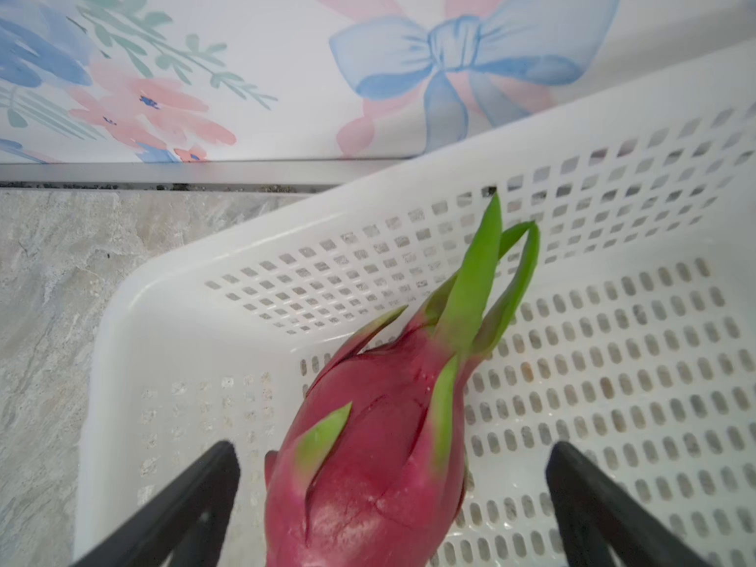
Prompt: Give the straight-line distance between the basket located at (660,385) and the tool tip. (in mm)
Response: About 165 mm

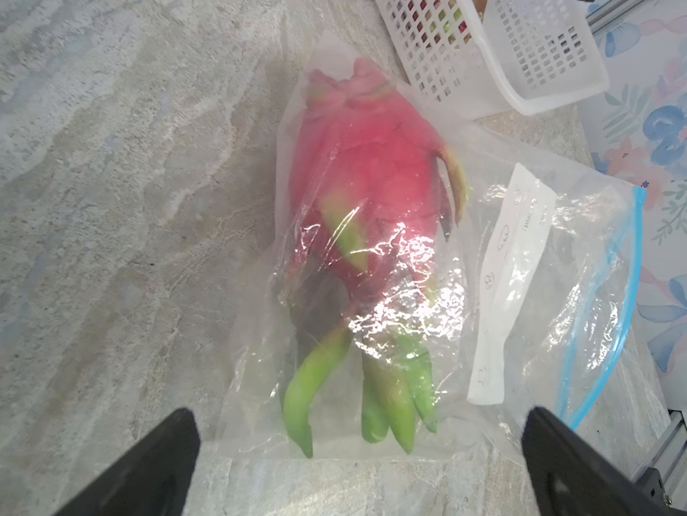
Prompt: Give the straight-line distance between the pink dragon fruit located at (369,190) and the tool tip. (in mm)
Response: About 99 mm

